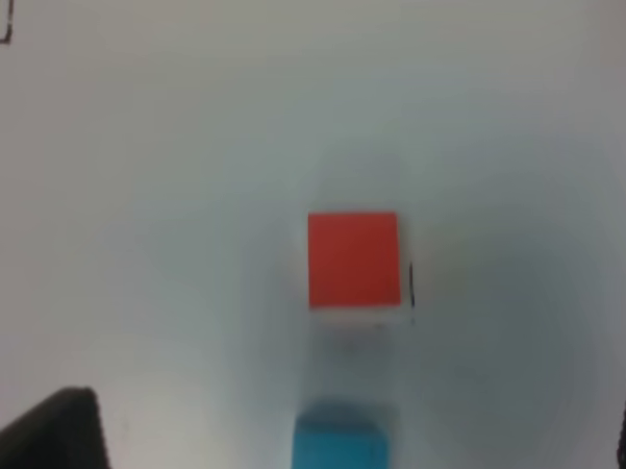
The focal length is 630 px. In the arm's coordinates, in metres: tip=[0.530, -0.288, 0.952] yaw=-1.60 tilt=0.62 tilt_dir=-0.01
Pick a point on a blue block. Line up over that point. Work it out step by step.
Blue block: pixel (341, 457)
Spot straight below the gripper: (333, 402)
Offset right in the image ≈ 0.003 m
Offset up in the image ≈ -0.022 m
Image right, in the arm's axes = (cos(yaw), sin(yaw)) = (cos(-1.60), sin(-1.60)) = (-0.029, -1.000)
Image up, in the arm's axes = (-sin(yaw), cos(yaw)) = (1.000, -0.029)
Move = offset right · image right + offset up · image up = 0.003 · (-0.029, -1.000) + (-0.022) · (1.000, -0.029) = (-0.022, -0.002) m
Goal = tip + move = (0.530, -0.288) + (-0.022, -0.002) = (0.508, -0.290) m
Distance to move = √((-0.022)² + (-0.002)²) = 0.022 m
Lined up before moving (within 0.02 m)? 0.022 ≥ 0.02, so no
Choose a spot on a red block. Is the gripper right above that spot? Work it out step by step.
Red block: pixel (355, 261)
Spot straight below the gripper: (333, 402)
Offset right in the image ≈ 0.009 m
Offset up in the image ≈ 0.059 m
Image right, in the arm's axes = (cos(yaw), sin(yaw)) = (cos(-1.60), sin(-1.60)) = (-0.029, -1.000)
Image up, in the arm's axes = (-sin(yaw), cos(yaw)) = (1.000, -0.029)
Move = offset right · image right + offset up · image up = 0.009 · (-0.029, -1.000) + 0.059 · (1.000, -0.029) = (0.059, -0.011) m
Goal = tip + move = (0.530, -0.288) + (0.059, -0.011) = (0.589, -0.299) m
Distance to move = √(0.059² + (-0.011)²) = 0.060 m
Lined up (within 0.02 m)? 0.060 ≥ 0.02, so no
